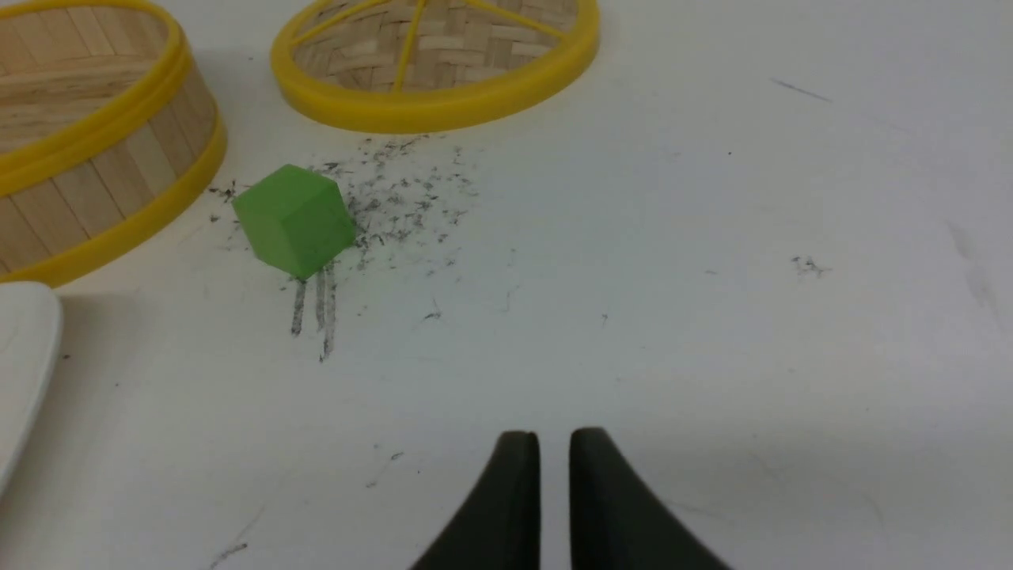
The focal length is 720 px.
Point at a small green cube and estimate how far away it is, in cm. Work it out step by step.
Location: (297, 222)
Edge pixels: (268, 176), (325, 264)
Span in the image = sqrt((325 - 268)**2 + (264 - 176)**2) = 105 px
Real span ~ 4.7 cm
Distance from the camera = focal length * real span / span in the image = 720 * 4.7 / 105 = 32.2 cm
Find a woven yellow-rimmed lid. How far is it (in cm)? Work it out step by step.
Location: (392, 66)
Edge pixels: (273, 66), (586, 66)
Span in the image = 586 - 273 = 313 px
Real span ~ 19.9 cm
Distance from the camera = focal length * real span / span in the image = 720 * 19.9 / 313 = 45.8 cm
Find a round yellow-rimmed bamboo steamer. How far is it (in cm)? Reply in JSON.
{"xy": [111, 121], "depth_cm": 33.6}
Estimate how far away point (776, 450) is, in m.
0.249
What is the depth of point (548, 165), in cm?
38.3
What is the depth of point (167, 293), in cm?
33.8
